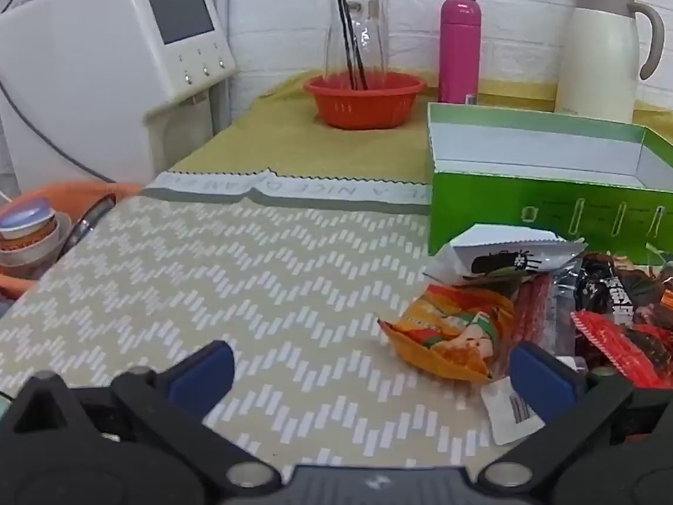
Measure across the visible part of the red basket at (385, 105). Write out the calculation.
Physical size ≈ 13.8 cm
Edge pixels: (316, 103), (415, 98)
Apparent size = √((415 - 316)² + (103 - 98)²) = 99 px
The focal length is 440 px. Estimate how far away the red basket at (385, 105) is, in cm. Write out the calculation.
Depth = focal length · physical size / apparent size = 440 · 13.8 / 99 = 61.3 cm
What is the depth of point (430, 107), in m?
0.474
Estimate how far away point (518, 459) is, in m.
0.063
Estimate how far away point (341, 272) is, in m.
0.312
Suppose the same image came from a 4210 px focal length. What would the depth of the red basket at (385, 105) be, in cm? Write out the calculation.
Depth = focal length · physical size / apparent size = 4210 · 13.8 / 99 = 586.8 cm
